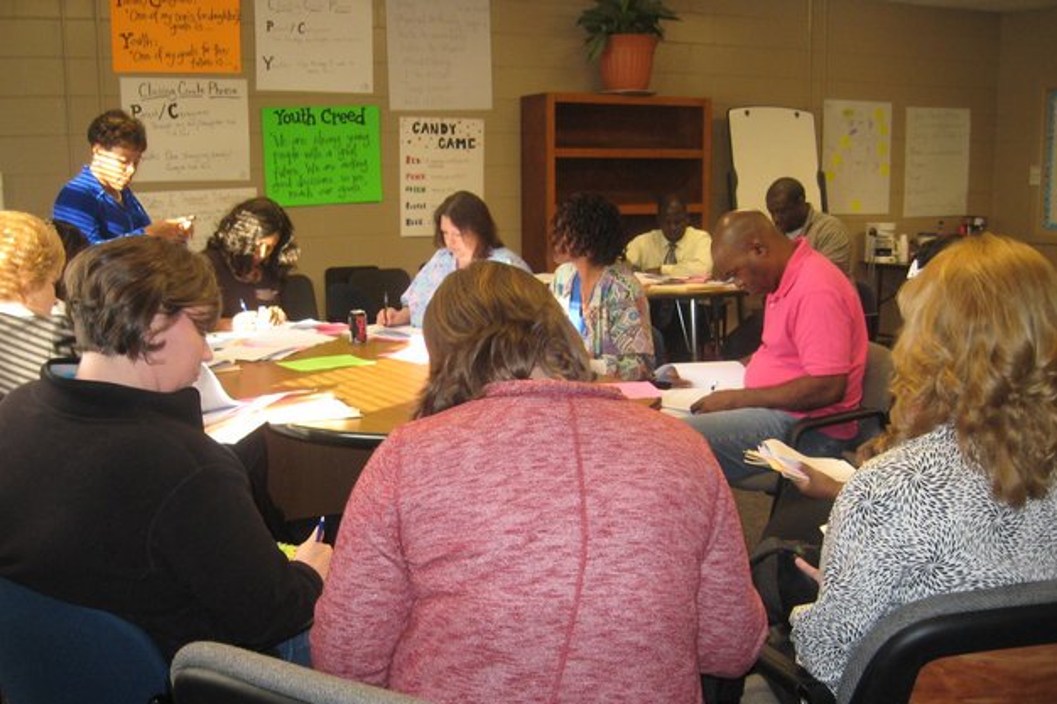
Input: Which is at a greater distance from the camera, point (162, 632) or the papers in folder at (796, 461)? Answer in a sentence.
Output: The papers in folder at (796, 461) is the more distant one.
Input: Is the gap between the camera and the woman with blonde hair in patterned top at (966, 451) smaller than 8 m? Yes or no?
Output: Yes
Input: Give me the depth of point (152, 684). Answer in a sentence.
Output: Point (152, 684) sits about 3.45 m away.
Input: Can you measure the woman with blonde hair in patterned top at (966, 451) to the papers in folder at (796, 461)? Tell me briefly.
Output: roughly 0.85 m
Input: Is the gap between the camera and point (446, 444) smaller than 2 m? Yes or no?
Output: No
